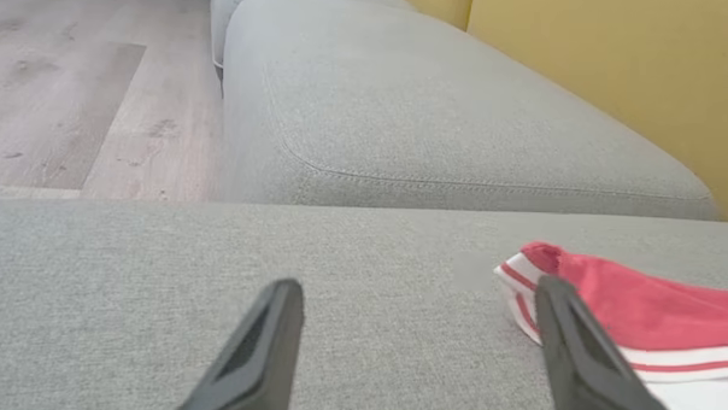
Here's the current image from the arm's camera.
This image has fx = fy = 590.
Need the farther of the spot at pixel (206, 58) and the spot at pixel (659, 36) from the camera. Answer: It's the spot at pixel (206, 58).
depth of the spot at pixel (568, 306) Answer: The camera is 93 millimeters from the spot at pixel (568, 306).
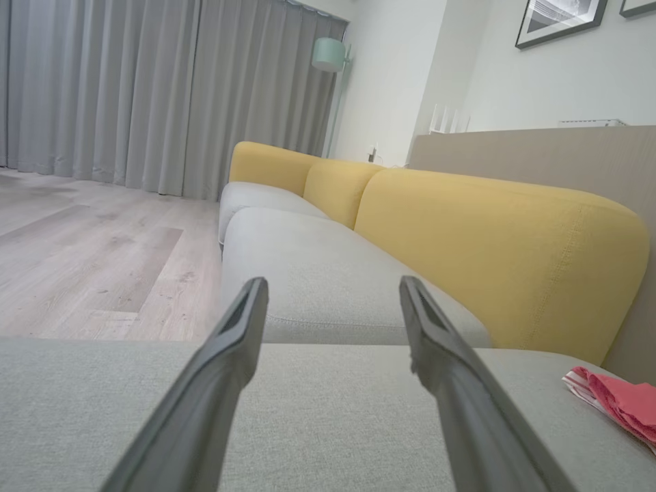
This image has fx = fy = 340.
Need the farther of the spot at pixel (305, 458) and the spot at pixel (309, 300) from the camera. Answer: It's the spot at pixel (309, 300).
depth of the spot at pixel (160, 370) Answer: The camera is 314 millimeters from the spot at pixel (160, 370).
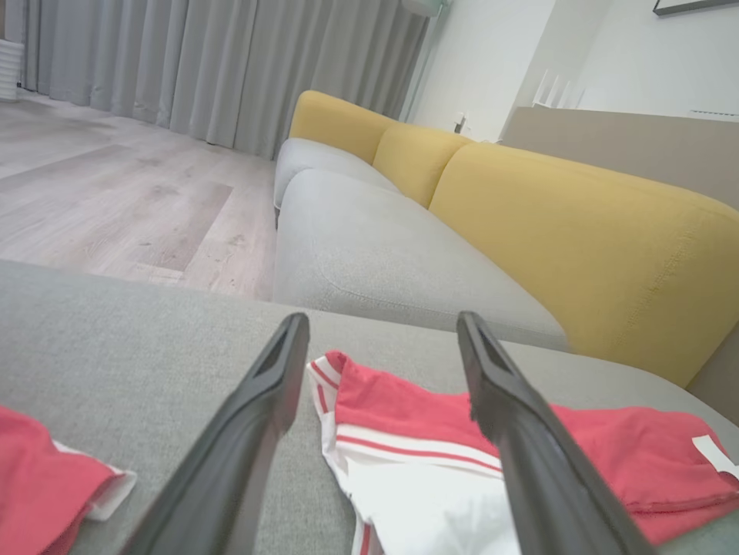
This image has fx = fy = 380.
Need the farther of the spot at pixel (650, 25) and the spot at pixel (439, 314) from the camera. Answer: It's the spot at pixel (650, 25).
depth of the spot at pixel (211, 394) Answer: The camera is 245 millimeters from the spot at pixel (211, 394).
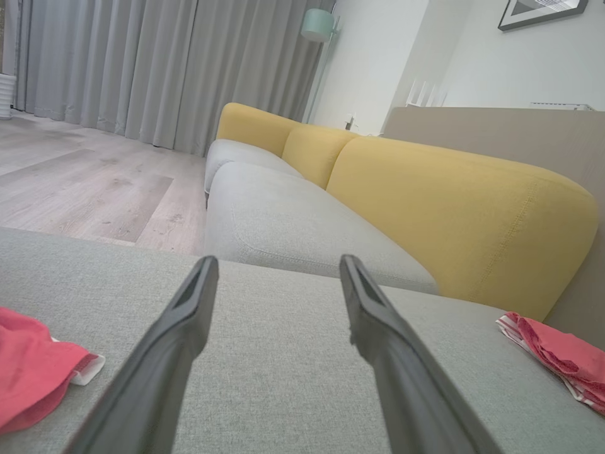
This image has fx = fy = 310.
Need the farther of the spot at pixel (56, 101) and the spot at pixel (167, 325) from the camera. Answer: It's the spot at pixel (56, 101).
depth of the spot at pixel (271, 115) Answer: The camera is 2765 millimeters from the spot at pixel (271, 115).
